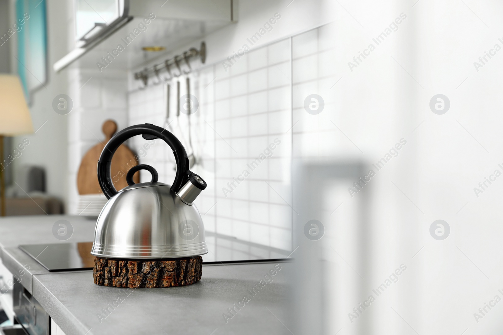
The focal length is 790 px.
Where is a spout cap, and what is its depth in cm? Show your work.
Position in the image: (191, 188)
Edges: (183, 201), (199, 176)
Size in the image = √((199 − 183)² + (201 − 176)²) = 30 px
Physical size ≈ 5.4 cm
Distance = focal length × physical size ÷ size in the image = 790 × 5.4 ÷ 30 = 142.2 cm
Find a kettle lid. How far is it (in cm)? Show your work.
Position in the image: (143, 186)
Edges: (118, 191), (169, 185)
Size in the image = √((169 − 118)² + (191 − 185)²) = 51 px
Physical size ≈ 9.4 cm
Distance = focal length × physical size ÷ size in the image = 790 × 9.4 ÷ 51 = 145.6 cm
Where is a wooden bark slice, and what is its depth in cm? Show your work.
Position in the image: (147, 272)
Edges: (92, 273), (201, 271)
Size in the image = √((201 − 92)² + (273 − 271)²) = 109 px
Physical size ≈ 19.1 cm
Distance = focal length × physical size ÷ size in the image = 790 × 19.1 ÷ 109 = 138.4 cm
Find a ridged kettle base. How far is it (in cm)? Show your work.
Position in the image: (150, 251)
Edges: (91, 252), (207, 250)
Size in the image = √((207 − 91)² + (252 − 250)²) = 116 px
Physical size ≈ 20.2 cm
Distance = focal length × physical size ÷ size in the image = 790 × 20.2 ÷ 116 = 137.6 cm
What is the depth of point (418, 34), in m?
0.856
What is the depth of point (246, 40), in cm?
204.4
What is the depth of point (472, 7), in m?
0.904
